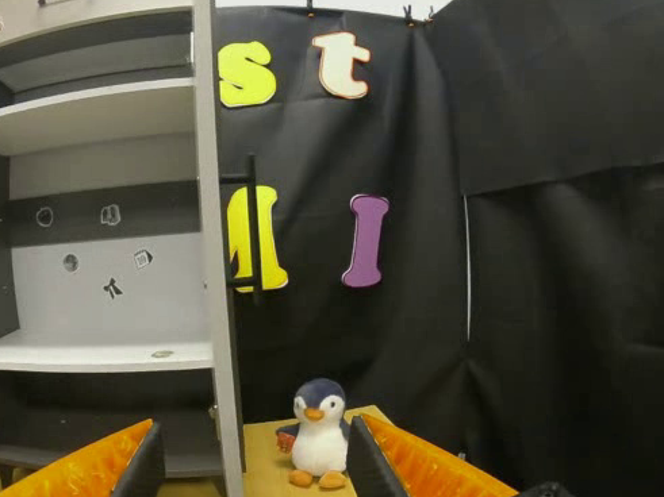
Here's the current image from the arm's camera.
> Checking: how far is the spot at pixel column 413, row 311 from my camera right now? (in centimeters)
about 126.3cm
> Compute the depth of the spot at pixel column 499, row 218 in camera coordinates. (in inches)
about 45.9in
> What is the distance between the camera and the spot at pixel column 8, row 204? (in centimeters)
about 63.8cm
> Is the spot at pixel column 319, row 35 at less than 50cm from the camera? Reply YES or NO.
NO
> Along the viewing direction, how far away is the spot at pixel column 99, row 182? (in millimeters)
about 708mm
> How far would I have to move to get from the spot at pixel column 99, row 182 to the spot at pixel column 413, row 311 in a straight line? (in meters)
about 0.977m
